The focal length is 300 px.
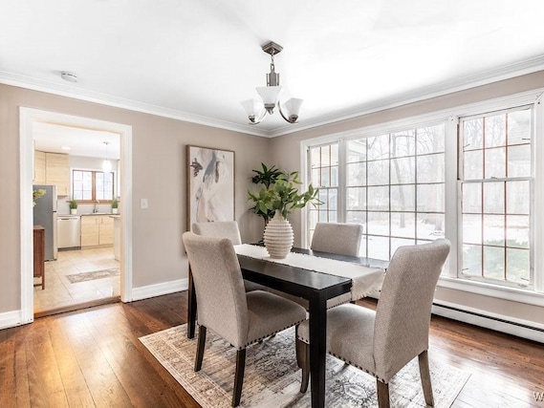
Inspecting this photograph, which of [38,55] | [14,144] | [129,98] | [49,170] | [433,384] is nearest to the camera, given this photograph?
[433,384]

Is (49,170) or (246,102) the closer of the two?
(246,102)

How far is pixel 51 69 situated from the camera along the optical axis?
8.97 feet

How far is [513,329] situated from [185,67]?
3746 millimetres

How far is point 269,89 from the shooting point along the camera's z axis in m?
2.10

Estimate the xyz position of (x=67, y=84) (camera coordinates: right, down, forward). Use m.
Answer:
(-2.08, -1.22, 3.09)

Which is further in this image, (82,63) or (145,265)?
(145,265)

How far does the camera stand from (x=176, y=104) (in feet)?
12.1

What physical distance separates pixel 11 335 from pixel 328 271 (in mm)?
2914

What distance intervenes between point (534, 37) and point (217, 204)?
147 inches

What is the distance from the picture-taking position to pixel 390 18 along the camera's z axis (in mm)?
1896

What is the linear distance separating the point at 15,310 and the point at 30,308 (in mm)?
106

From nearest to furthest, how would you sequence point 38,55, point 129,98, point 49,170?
point 38,55, point 129,98, point 49,170

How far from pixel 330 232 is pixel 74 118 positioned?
9.74ft

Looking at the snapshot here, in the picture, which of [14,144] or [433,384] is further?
[14,144]

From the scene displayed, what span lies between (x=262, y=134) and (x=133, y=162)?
213cm

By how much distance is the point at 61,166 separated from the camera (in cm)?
726

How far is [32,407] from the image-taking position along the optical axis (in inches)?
69.8

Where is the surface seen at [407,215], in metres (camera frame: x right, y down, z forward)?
(1.57, 0.13, 3.35)

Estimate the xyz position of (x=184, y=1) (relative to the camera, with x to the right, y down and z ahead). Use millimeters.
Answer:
(-524, -1213, 1788)

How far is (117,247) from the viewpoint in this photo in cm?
601

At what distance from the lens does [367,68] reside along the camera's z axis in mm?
2618

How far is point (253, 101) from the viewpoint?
2.32 m
